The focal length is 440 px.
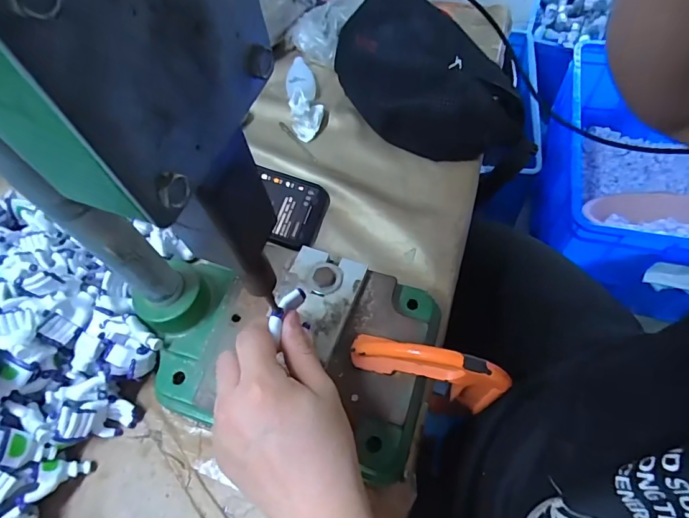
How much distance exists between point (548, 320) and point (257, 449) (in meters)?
0.398

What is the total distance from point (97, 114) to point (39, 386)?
0.347m

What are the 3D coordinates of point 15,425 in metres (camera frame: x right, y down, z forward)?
(-0.254, 0.129, 0.337)

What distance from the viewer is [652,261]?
90.6 cm

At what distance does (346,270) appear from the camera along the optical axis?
0.372 metres

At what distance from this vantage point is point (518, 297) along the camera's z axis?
0.544 meters

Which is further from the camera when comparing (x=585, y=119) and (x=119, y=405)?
(x=585, y=119)

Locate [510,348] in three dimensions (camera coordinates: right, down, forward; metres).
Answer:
(0.186, 0.100, 0.486)

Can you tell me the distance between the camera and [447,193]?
1.493ft

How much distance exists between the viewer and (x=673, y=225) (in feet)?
3.641

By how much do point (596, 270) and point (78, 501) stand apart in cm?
102.5

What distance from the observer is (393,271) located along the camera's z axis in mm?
424

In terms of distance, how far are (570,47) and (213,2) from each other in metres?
1.503

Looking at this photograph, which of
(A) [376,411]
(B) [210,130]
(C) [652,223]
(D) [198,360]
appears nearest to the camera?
(B) [210,130]

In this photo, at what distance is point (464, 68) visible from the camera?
0.450m

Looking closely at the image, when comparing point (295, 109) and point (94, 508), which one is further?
point (295, 109)

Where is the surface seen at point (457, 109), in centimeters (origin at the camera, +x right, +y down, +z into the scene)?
(11.6, -15.4, 44.8)

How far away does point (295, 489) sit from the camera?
9.35 inches

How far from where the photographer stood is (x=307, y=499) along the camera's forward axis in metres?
0.236

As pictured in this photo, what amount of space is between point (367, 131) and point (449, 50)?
11.9 centimetres

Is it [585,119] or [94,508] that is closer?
[94,508]

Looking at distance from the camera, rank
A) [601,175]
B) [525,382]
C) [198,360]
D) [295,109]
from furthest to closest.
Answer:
[601,175], [295,109], [525,382], [198,360]

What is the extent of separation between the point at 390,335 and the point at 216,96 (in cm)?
25.9
